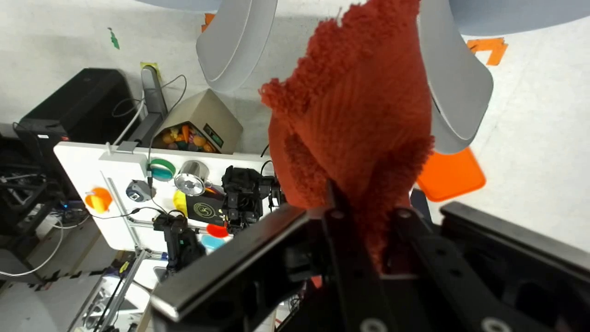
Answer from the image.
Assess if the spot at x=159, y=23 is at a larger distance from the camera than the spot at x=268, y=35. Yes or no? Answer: Yes.
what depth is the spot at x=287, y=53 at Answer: 145.2 centimeters or so.
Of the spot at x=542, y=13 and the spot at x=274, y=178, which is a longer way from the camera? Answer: the spot at x=274, y=178
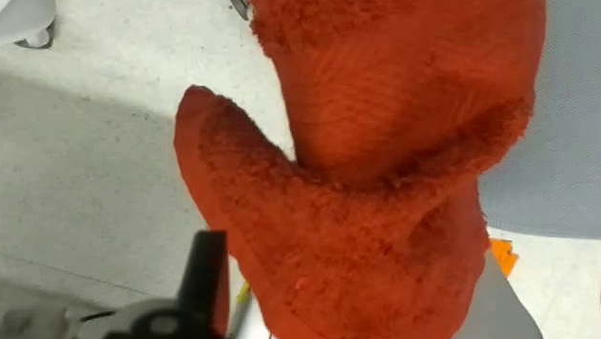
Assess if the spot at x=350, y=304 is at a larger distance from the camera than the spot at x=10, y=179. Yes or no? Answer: No.
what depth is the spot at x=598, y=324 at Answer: 142.2 centimeters or so.
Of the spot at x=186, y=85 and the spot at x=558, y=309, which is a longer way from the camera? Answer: the spot at x=558, y=309
